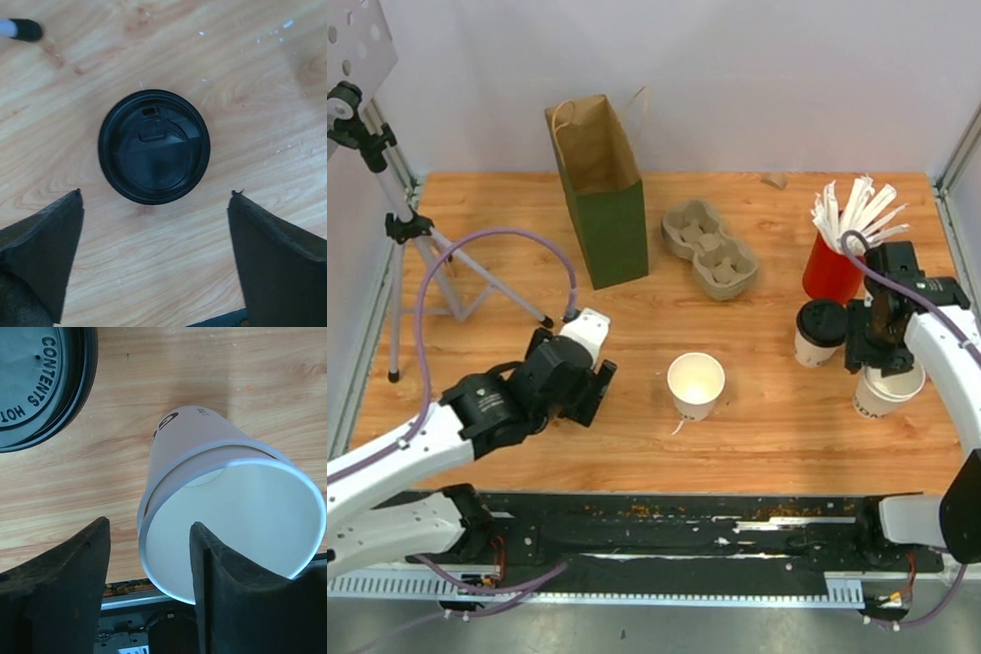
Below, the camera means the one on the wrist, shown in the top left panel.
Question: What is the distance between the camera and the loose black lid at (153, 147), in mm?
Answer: about 253 millimeters

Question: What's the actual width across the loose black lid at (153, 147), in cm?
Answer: about 9.3 centimeters

